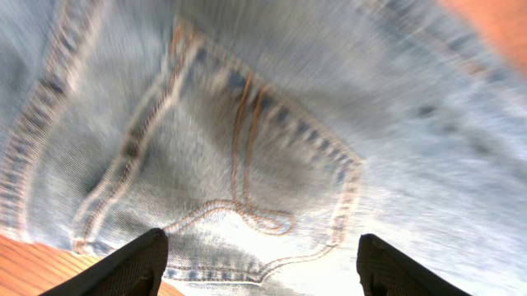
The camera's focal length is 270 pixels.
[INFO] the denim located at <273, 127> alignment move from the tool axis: 0.6 cm right / 1.6 cm up
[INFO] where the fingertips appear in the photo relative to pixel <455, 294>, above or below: above
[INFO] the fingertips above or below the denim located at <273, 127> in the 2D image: below
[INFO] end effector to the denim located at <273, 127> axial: 7.2 cm
